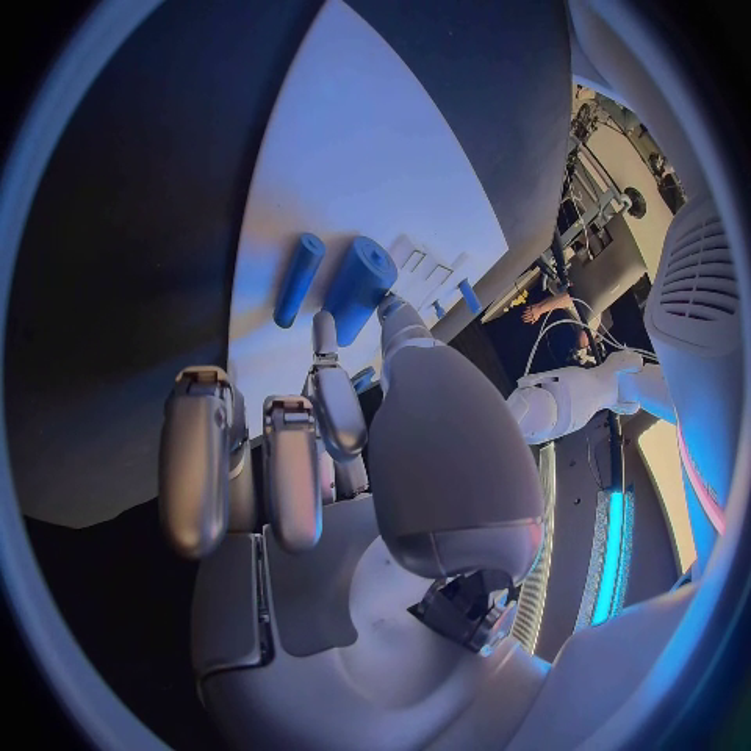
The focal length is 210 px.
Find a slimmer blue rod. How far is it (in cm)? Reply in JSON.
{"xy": [299, 280], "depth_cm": 10.1}
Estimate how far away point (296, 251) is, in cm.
9.4
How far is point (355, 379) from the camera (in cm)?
35.8
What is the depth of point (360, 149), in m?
0.074
